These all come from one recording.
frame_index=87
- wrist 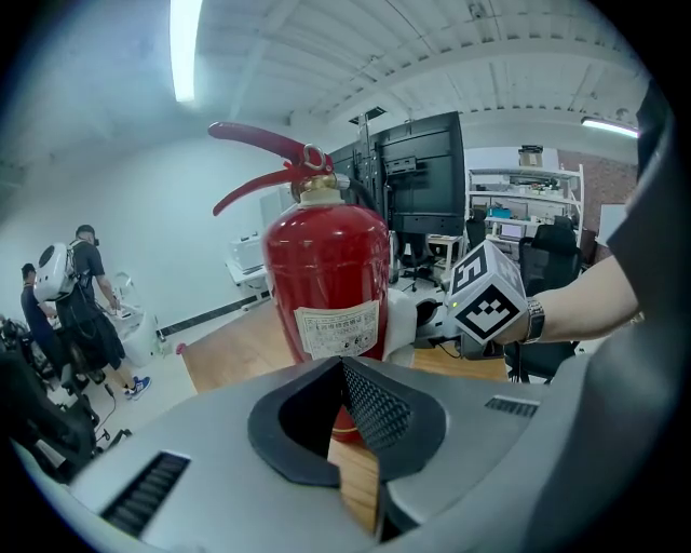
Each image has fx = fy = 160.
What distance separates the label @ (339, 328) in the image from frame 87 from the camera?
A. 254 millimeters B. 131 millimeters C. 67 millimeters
B
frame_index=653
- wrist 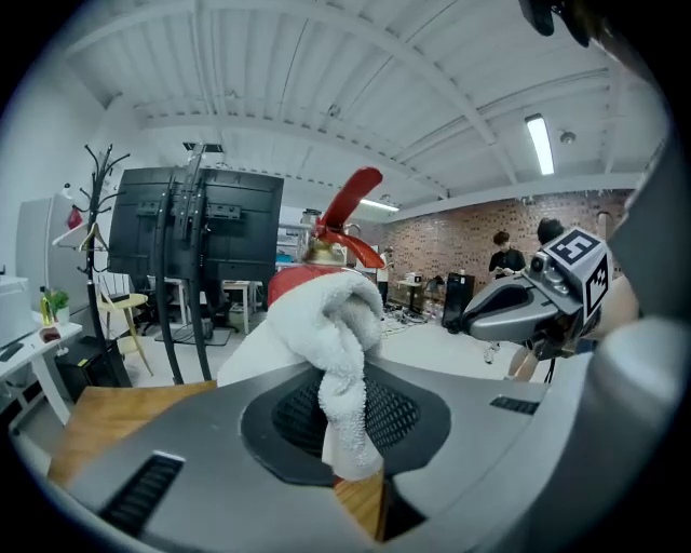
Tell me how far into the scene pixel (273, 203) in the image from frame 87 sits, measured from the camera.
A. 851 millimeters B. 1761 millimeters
B
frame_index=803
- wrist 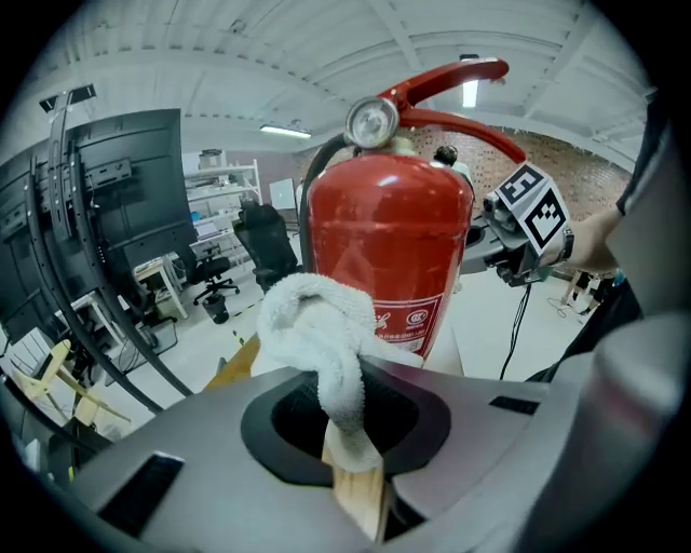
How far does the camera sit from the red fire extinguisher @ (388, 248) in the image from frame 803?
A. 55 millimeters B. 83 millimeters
B
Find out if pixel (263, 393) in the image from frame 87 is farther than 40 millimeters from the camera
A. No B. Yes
B
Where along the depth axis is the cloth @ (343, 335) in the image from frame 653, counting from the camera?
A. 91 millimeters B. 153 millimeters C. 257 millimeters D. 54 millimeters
A
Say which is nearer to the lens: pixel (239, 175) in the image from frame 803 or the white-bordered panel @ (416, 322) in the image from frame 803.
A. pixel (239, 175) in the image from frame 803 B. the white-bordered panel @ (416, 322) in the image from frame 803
B
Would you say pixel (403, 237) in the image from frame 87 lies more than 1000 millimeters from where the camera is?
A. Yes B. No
A
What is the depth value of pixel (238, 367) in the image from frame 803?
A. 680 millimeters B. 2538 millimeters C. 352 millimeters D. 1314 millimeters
C
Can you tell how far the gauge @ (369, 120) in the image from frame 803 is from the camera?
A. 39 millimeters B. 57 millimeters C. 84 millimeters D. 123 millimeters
C
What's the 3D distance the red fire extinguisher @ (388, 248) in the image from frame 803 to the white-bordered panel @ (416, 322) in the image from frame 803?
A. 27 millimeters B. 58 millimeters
B
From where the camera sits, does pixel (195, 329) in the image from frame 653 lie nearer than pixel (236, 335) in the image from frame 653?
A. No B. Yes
B
